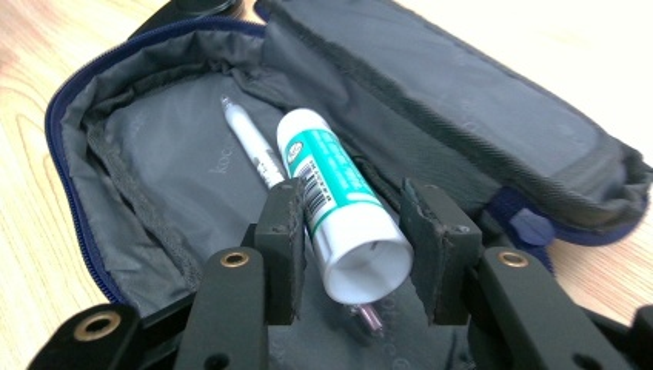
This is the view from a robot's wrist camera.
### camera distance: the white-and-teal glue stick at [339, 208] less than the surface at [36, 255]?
yes

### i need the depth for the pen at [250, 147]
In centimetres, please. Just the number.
16.9

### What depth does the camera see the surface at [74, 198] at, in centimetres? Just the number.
13.2

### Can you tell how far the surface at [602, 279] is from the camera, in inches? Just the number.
5.4

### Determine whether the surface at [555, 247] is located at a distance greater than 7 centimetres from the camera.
yes

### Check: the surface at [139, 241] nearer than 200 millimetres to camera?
yes

